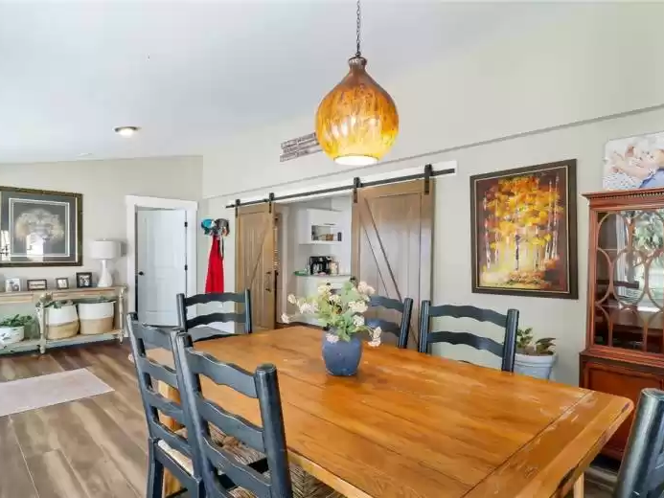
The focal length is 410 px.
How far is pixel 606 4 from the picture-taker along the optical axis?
105 inches

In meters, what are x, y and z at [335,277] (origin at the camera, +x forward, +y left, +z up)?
(6.48, -0.05, -0.45)

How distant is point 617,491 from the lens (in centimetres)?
88

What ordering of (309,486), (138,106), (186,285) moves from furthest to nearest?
(186,285)
(138,106)
(309,486)

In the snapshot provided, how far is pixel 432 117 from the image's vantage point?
3.56 metres

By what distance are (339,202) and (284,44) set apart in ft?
14.0

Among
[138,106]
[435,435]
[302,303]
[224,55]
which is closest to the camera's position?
[435,435]

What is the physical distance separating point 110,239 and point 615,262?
574 cm

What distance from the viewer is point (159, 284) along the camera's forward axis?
639 centimetres

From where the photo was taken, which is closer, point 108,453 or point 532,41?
point 108,453

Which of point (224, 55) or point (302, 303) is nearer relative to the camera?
point (302, 303)

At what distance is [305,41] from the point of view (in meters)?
2.85

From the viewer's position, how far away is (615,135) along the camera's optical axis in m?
2.72

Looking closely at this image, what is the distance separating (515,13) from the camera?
2767 mm

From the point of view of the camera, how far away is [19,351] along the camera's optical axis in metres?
4.85

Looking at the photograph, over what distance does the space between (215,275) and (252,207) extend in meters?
1.26

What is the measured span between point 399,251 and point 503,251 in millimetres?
963

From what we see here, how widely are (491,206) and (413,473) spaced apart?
2.66 m

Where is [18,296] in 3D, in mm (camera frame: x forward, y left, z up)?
(4603, 3685, -558)

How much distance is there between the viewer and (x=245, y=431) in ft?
3.33

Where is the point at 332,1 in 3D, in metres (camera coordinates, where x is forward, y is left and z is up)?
(2.38, 0.00, 1.45)

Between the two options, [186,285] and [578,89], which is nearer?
[578,89]

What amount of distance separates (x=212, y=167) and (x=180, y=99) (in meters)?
2.75
